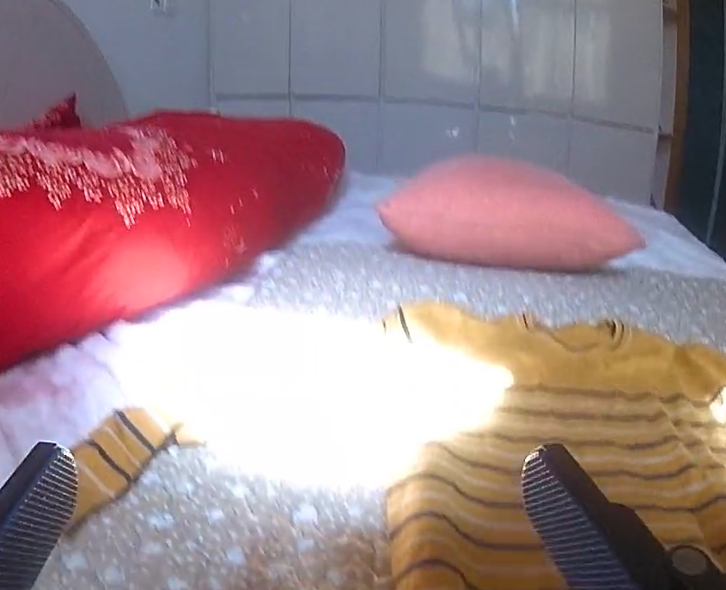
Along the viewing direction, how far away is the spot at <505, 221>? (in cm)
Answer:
The distance from the camera to the spot at <505, 221> is 76 cm.
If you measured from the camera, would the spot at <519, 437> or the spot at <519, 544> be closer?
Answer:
Measured from the camera, the closer of the spot at <519, 437> and the spot at <519, 544> is the spot at <519, 544>.
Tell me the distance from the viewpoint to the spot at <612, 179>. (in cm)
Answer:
The distance between the lens and the spot at <612, 179> is 216 cm.
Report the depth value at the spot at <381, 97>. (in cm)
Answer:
The spot at <381, 97> is at a depth of 225 cm.
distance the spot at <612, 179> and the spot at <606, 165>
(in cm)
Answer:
distance from the spot at <612, 179> to the spot at <606, 165> is roughly 7 cm
